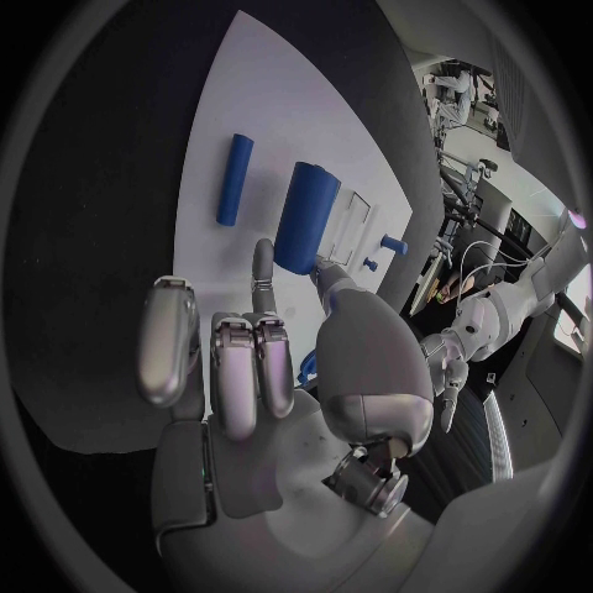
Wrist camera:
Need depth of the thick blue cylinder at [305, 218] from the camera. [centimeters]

10.6 centimeters

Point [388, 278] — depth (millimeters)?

379 millimeters

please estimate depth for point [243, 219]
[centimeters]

12.4 centimeters

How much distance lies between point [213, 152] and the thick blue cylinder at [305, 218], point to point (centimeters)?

7.4 centimeters

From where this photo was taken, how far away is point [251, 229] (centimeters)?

13.2 centimeters

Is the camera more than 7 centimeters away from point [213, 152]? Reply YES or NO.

YES

